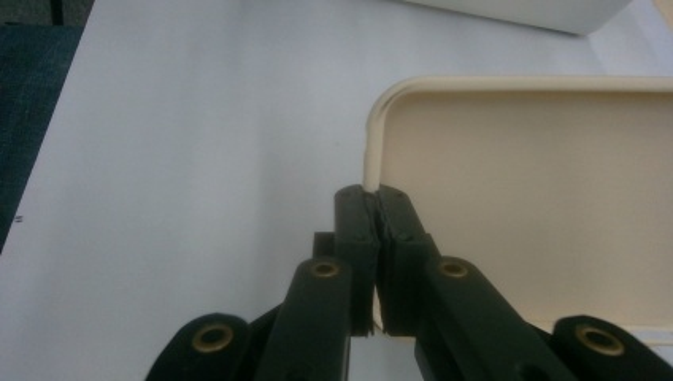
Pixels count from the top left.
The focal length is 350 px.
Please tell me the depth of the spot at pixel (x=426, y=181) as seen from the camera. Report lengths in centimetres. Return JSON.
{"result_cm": 13.0}
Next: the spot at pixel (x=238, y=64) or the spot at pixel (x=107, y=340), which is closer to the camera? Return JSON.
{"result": "spot at pixel (x=107, y=340)"}
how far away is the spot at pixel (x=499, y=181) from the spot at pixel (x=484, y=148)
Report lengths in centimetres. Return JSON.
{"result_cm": 1.5}
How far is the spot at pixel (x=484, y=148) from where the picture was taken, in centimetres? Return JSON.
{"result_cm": 12.4}
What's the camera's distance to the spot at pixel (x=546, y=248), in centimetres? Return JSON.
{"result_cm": 13.6}
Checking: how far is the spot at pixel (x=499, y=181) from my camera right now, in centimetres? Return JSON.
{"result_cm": 12.9}
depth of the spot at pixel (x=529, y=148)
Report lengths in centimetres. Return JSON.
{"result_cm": 12.4}
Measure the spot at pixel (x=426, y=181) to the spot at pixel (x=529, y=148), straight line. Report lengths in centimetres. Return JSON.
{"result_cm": 3.8}
